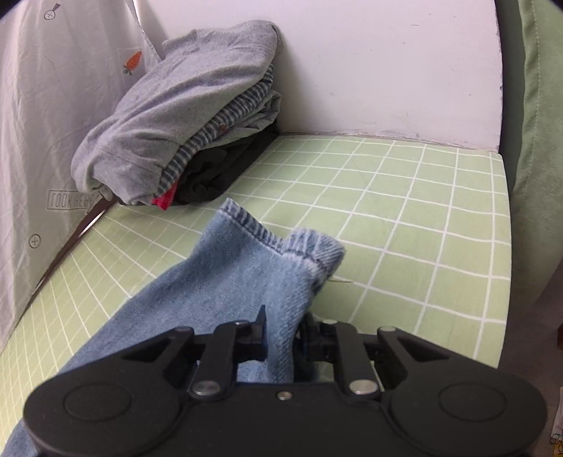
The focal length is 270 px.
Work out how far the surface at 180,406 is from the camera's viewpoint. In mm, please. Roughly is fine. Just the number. 46
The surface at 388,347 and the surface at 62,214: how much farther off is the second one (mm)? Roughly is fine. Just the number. 334
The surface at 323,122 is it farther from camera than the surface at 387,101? Yes
